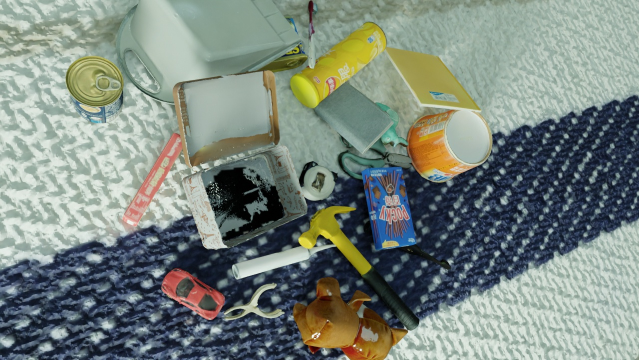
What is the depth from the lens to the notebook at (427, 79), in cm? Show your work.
Opposite edges: (386, 48), (480, 111)
True size parallel to the image plane ≈ 23.3 cm
Size in the image = √((480 − 386)² + (111 − 48)²) = 113 px
Focal length ≈ 460 px
Distance from the camera = focal length × true size ÷ size in the image = 460 × 23.3 ÷ 113 = 94.8 cm
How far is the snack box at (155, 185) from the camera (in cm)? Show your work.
Opposite edges: (180, 136), (128, 224)
True size parallel to the image plane ≈ 16.3 cm
Size in the image = √((180 − 128)² + (224 − 136)²) = 102 px
Distance from the camera = focal length × true size ÷ size in the image = 460 × 16.3 ÷ 102 = 73.5 cm
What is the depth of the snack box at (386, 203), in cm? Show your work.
Opposite edges: (381, 167), (396, 247)
True size parallel to the image plane ≈ 15.8 cm
Size in the image = √((396 − 381)² + (247 − 167)²) = 81 px
Distance from the camera = focal length × true size ÷ size in the image = 460 × 15.8 ÷ 81 = 89.7 cm
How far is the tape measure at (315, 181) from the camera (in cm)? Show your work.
Opposite edges: (313, 161), (313, 200)
True size parallel to the image plane ≈ 7.4 cm
Size in the image = 200 − 161 = 39 px
Distance from the camera = focal length × true size ÷ size in the image = 460 × 7.4 ÷ 39 = 87.3 cm
